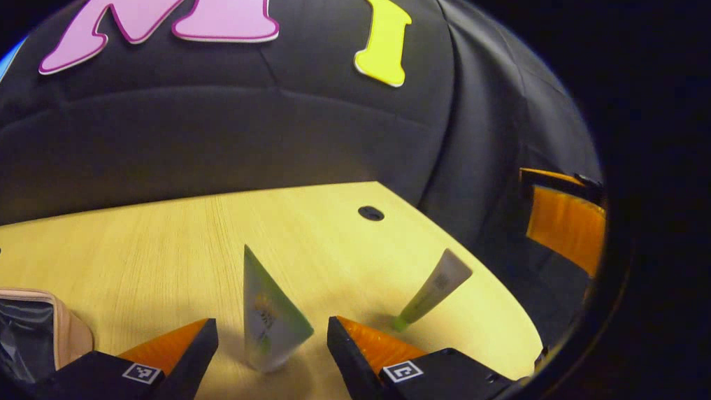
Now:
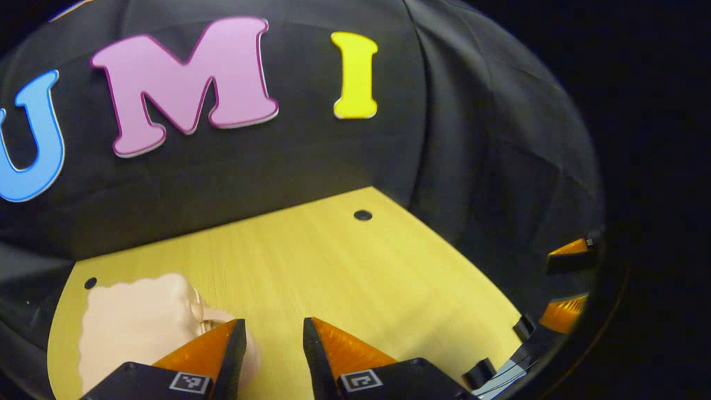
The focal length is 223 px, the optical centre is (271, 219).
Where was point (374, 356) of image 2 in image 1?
on the gripper
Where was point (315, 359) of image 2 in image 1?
on the gripper
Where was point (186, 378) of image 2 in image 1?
on the gripper
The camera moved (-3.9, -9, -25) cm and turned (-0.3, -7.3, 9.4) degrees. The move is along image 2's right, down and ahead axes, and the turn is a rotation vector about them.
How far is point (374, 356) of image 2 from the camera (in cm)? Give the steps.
Same point in image 1: it moves with the camera, so can't triangulate
Depth ≈ 8.2 cm
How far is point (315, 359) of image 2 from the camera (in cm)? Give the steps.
Same point in image 1: it moves with the camera, so can't triangulate
Depth ≈ 9.2 cm
